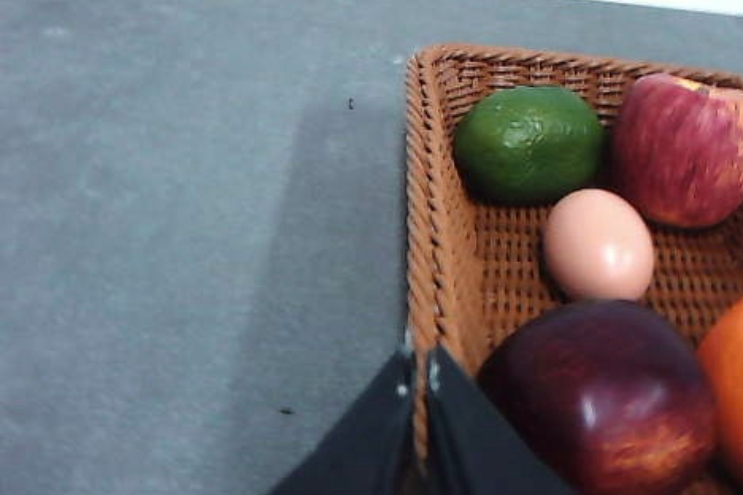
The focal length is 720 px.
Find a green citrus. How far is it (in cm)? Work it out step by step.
Position in the image: (529, 143)
Edge pixels: (454, 145), (604, 145)
Size in pixels = 604 - 454 = 150 px
Real size ~ 7.4 cm
Depth = focal length * real size / size in pixels = 720 * 7.4 / 150 = 35.5 cm
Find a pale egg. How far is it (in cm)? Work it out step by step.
Position in the image: (597, 243)
Edge pixels: (543, 243), (652, 246)
Size in pixels = sqrt((652 - 543)**2 + (246 - 243)**2) = 109 px
Real size ~ 4.4 cm
Depth = focal length * real size / size in pixels = 720 * 4.4 / 109 = 29.1 cm
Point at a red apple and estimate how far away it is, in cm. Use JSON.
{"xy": [691, 149], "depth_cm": 32.8}
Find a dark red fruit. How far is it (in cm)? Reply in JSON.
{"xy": [605, 397], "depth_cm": 19.2}
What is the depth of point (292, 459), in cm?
24.2
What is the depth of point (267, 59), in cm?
51.5
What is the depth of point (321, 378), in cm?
27.3
